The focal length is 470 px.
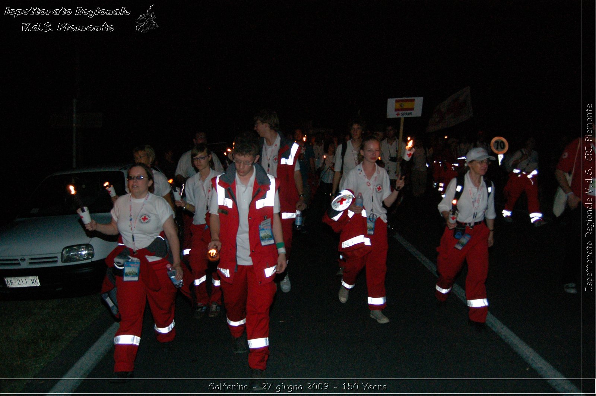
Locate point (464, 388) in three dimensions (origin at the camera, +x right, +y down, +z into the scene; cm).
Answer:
(143, 164, 402)

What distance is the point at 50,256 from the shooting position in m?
6.01

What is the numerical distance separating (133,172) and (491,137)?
21.2 m

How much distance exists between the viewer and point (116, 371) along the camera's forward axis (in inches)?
165

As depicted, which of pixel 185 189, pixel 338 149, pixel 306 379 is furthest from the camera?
pixel 338 149

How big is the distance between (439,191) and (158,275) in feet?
41.5

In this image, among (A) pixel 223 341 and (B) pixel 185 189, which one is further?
(B) pixel 185 189

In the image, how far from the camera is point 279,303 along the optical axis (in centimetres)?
630

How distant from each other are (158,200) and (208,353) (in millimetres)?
1652

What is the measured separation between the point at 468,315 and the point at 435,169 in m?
9.83

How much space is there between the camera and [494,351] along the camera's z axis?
185 inches

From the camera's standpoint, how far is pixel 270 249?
4.38 m

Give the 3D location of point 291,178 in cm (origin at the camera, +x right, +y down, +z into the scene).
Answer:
(-9, -28, 656)

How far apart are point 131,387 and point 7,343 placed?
1.87m

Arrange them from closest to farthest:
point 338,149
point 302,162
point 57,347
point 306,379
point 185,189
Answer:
1. point 306,379
2. point 57,347
3. point 185,189
4. point 338,149
5. point 302,162

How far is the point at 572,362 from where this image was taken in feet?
14.4

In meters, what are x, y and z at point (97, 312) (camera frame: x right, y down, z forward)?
(-2.59, 1.49, 6.06)

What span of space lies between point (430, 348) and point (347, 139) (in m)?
6.16

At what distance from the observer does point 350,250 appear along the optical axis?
561 centimetres

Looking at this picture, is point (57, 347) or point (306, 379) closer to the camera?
point (306, 379)

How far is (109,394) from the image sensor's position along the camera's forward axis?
4.10 m

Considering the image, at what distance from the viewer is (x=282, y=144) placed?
652 centimetres

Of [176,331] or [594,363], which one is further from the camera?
[176,331]
